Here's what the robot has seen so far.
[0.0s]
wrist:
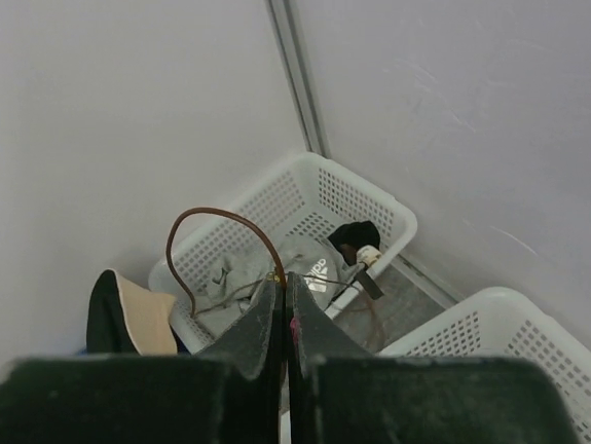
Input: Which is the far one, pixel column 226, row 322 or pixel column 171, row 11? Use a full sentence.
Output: Given pixel column 226, row 322 and pixel column 171, row 11, the farther one from the lens is pixel column 226, row 322.
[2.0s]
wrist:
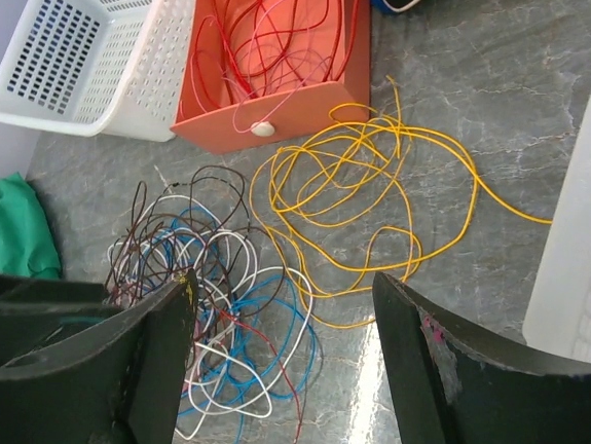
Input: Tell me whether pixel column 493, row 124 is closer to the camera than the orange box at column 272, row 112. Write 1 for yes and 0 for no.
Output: 1
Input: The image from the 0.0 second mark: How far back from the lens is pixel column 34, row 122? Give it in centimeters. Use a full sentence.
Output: From the lens, pixel column 34, row 122 is about 44.0 centimetres away.
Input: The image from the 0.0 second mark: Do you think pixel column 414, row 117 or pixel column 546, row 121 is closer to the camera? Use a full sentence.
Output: Out of pixel column 414, row 117 and pixel column 546, row 121, closest to the camera is pixel column 546, row 121.
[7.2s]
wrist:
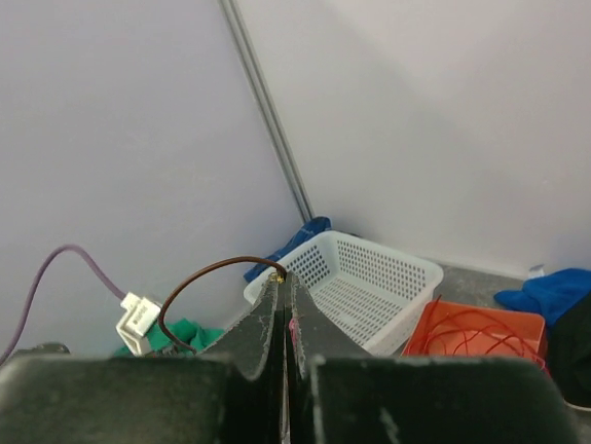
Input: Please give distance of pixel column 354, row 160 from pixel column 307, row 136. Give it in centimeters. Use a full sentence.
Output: The estimated distance from pixel column 307, row 136 to pixel column 354, row 160 is 14.0 centimetres.
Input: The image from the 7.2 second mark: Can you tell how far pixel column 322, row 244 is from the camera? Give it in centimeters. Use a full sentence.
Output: Judging by eye, pixel column 322, row 244 is 94.8 centimetres from the camera.
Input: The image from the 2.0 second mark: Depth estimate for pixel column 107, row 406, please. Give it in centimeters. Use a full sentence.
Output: The camera depth at pixel column 107, row 406 is 7.5 centimetres.
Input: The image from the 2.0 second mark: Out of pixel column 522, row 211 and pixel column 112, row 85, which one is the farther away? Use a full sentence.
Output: Between pixel column 112, row 85 and pixel column 522, row 211, the one that lies farther from the camera is pixel column 112, row 85.
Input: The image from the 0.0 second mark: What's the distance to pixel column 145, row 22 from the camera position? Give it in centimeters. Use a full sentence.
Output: The distance between the lens and pixel column 145, row 22 is 45.0 centimetres.
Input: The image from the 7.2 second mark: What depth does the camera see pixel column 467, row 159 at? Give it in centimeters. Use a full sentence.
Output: Judging by eye, pixel column 467, row 159 is 73.8 centimetres from the camera.
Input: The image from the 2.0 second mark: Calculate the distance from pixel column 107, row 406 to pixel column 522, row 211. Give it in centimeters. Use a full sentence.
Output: A straight line from pixel column 107, row 406 to pixel column 522, row 211 would be 27.4 centimetres long.
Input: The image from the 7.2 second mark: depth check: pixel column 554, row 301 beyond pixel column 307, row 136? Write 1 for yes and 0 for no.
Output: 0
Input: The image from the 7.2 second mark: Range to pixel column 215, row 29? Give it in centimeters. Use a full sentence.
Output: From where the picture was taken, pixel column 215, row 29 is about 91.4 centimetres away.
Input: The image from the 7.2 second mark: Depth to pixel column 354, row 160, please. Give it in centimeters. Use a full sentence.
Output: Judging by eye, pixel column 354, row 160 is 93.3 centimetres from the camera.
